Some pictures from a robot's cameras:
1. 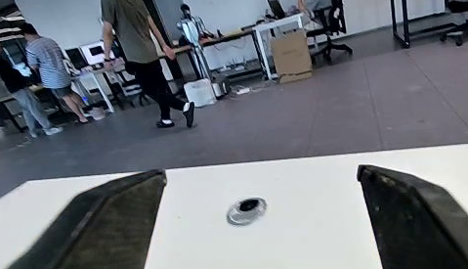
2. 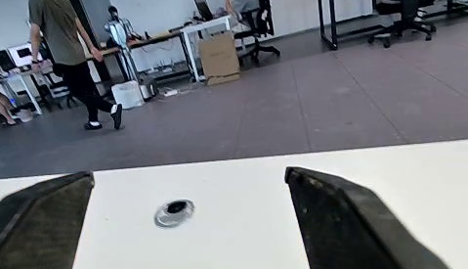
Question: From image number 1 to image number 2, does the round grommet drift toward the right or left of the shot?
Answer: left

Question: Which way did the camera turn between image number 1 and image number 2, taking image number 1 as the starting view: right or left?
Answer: right

